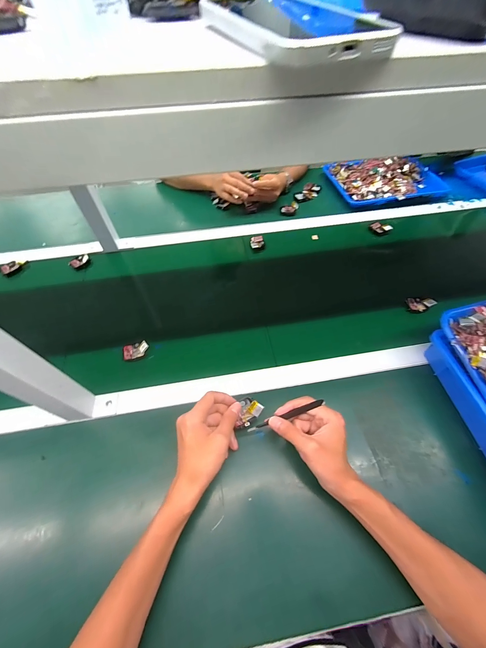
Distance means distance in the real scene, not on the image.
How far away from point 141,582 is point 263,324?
753mm

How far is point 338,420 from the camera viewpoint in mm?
361

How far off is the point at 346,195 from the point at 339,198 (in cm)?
2.0

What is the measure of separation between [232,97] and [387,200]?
77.8 centimetres

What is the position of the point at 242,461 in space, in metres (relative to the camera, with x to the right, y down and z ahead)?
(0.000, 0.213, 0.405)

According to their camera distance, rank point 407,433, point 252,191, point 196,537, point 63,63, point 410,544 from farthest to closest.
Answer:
point 252,191 > point 407,433 > point 196,537 > point 410,544 > point 63,63

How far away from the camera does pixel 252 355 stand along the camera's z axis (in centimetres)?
52.3

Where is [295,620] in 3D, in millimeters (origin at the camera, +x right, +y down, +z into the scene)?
(62, 351, 309)

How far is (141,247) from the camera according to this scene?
0.712 metres

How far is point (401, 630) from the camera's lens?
1.065ft

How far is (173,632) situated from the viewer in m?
0.301

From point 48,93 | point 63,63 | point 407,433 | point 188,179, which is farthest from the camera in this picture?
point 188,179

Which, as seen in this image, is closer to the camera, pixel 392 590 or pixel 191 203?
pixel 392 590

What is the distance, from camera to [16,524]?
0.709 meters

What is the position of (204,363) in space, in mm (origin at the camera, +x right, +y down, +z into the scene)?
(-75, 77, 509)

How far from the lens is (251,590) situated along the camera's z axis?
329 millimetres

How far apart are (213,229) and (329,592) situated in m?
0.747

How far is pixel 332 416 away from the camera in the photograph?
36.2 centimetres

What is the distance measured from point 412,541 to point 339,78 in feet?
1.497

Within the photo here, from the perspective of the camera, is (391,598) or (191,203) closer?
(391,598)

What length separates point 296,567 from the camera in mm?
335

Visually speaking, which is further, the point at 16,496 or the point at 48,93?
the point at 16,496

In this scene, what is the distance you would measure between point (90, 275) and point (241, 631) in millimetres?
727
